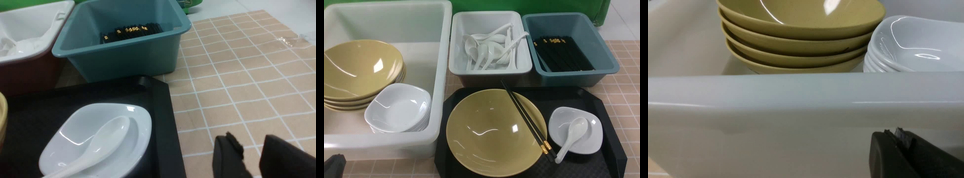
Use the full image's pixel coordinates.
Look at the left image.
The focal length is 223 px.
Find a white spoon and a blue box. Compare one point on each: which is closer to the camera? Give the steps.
White spoon: at (98, 146), depth: about 28.0 cm
Blue box: at (128, 57), depth: about 37.5 cm
Comparison: 28.0 < 37.5
Closer to the camera: white spoon
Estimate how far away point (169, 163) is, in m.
0.239
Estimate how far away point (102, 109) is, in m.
0.321
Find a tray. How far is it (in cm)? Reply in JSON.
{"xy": [163, 124], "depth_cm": 28.4}
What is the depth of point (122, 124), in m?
0.297
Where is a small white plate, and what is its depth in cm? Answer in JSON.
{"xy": [74, 128], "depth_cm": 30.8}
